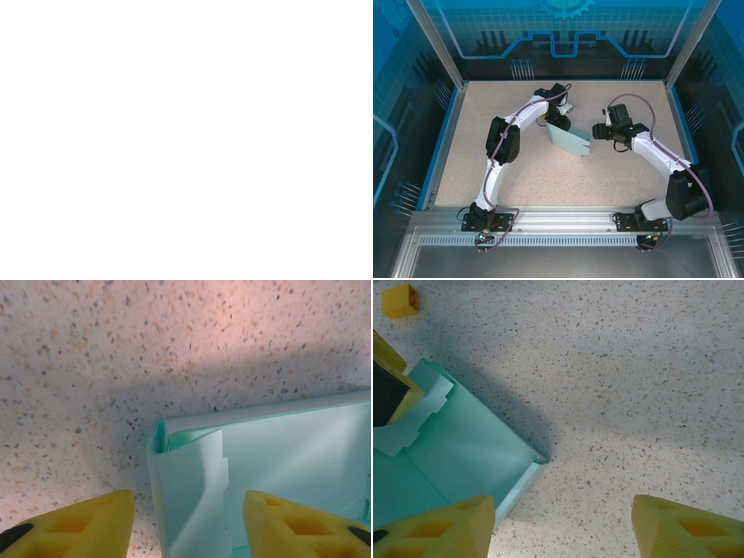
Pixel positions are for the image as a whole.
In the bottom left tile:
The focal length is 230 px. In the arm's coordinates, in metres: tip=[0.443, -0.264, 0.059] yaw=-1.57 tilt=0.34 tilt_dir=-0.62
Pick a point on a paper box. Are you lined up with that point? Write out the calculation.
Paper box: at (278, 454)
Spot straight below the gripper: (174, 462)
Gap right in the image ≈ 0.068 m
Gap up in the image ≈ 0.001 m
Image right, in the arm's axes = (cos(yaw), sin(yaw)) = (cos(-1.57), sin(-1.57)) = (0.001, -1.000)
Image up, in the arm's axes = (-sin(yaw), cos(yaw)) = (1.000, 0.001)
Move = gap right · image right + gap up · image up = 0.068 · (0.001, -1.000) + 0.001 · (1.000, 0.001) = (0.001, -0.068) m
Goal = tip + move = (0.443, -0.264) + (0.001, -0.068) = (0.444, -0.332) m
Length of the move = √(0.001² + (-0.068)²) = 0.068 m
Lined up (within 0.02 m)? 0.068 ≥ 0.02, so no
